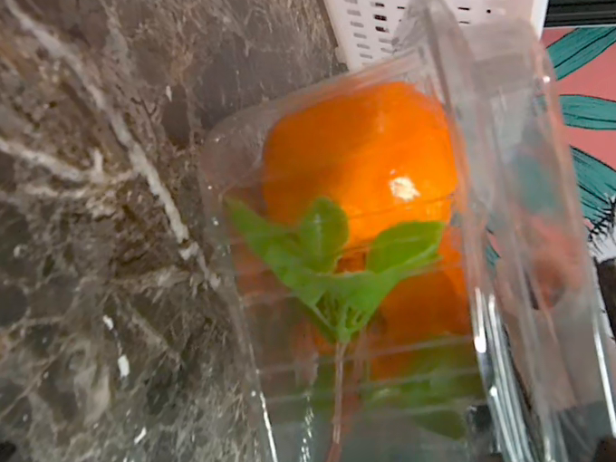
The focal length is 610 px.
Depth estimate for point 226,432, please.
0.211 metres
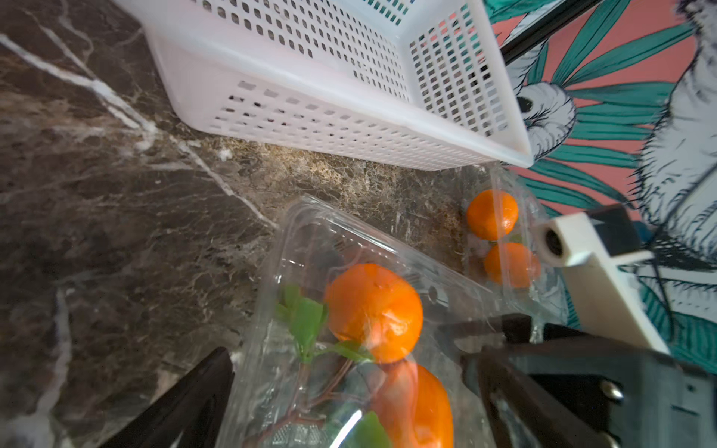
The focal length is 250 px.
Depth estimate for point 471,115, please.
0.302 metres
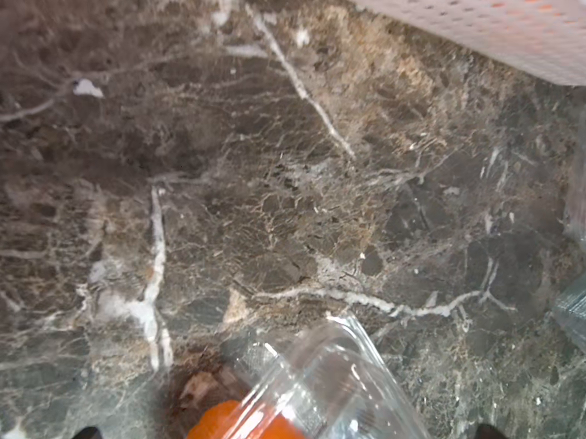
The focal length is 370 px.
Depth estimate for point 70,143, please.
0.135 metres
